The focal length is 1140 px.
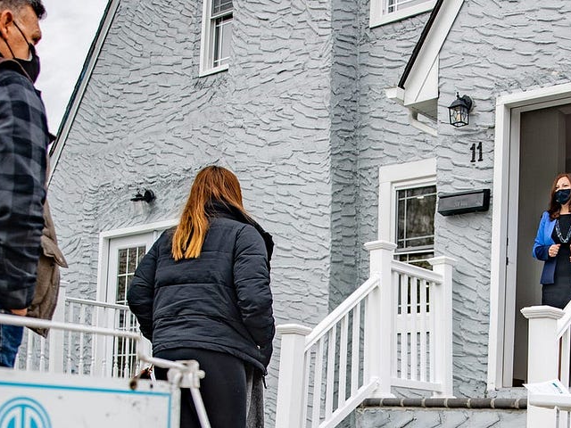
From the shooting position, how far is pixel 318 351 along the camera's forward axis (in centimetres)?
625

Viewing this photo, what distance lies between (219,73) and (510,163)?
408cm

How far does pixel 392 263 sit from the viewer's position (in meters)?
6.77

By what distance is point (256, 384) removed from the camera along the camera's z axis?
4.27 meters

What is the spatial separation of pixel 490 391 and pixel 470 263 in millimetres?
960

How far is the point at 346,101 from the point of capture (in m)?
9.38

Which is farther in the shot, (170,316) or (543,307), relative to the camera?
(543,307)

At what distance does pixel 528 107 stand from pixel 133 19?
225 inches

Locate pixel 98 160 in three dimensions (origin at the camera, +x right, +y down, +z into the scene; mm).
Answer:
(-1842, -536, 11639)

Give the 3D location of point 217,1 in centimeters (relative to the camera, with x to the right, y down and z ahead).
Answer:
(-64, -203, 1108)

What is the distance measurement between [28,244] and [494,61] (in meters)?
5.07

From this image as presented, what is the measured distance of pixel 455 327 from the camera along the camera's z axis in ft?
23.3

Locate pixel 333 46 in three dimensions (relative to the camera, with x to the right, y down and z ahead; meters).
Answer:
(0.39, -1.37, 9.40)

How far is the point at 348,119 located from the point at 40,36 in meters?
6.44

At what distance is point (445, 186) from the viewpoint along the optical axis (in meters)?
7.40

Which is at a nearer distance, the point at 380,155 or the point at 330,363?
the point at 330,363

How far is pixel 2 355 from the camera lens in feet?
8.43

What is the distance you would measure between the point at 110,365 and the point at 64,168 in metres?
3.91

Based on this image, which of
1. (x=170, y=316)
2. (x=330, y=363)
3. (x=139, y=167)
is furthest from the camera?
(x=139, y=167)

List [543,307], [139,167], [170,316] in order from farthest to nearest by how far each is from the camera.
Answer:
1. [139,167]
2. [543,307]
3. [170,316]

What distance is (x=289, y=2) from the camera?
9915 millimetres

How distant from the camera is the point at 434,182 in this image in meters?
8.63
